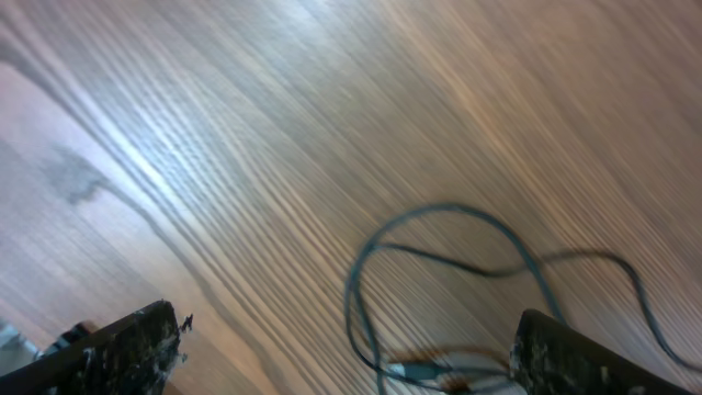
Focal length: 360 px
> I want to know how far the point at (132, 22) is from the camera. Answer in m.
About 0.245 m
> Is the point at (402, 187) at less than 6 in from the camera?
No
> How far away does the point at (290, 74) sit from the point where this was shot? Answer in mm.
About 241 mm
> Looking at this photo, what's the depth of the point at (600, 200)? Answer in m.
About 0.237 m
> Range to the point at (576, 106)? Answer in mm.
About 226 mm
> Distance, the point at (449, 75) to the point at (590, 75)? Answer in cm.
About 8.7 cm
